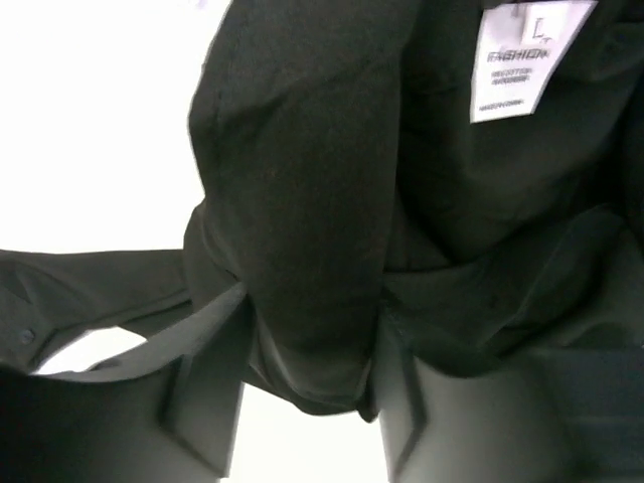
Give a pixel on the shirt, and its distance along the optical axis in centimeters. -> <302, 201>, 8.7 centimeters
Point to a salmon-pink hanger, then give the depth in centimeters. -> No salmon-pink hanger visible
